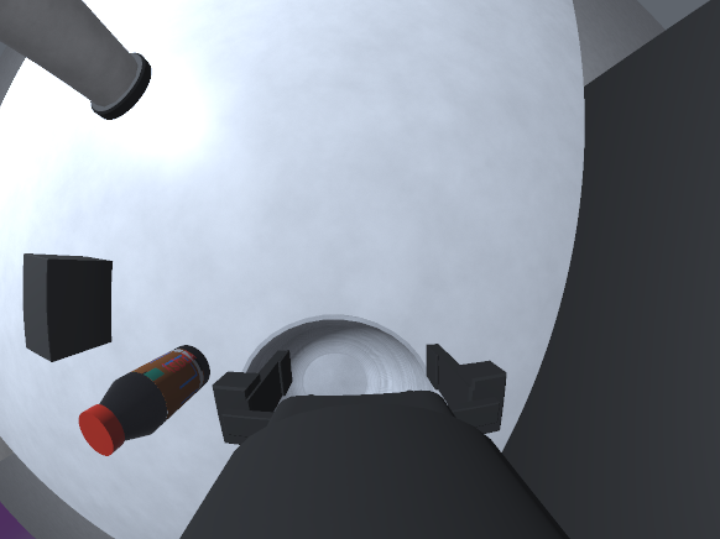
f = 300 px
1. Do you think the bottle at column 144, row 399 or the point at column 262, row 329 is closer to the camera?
bottle at column 144, row 399
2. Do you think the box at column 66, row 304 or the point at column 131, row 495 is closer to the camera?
box at column 66, row 304
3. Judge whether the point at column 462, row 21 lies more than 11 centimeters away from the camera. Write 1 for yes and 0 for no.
1
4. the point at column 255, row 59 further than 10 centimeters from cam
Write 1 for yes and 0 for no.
1
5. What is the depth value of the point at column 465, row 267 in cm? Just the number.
26.8
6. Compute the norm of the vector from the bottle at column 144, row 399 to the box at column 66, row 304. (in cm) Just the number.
13.3
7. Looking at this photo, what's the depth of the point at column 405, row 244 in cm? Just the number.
26.3
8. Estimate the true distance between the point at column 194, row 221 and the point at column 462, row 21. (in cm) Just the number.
39.5
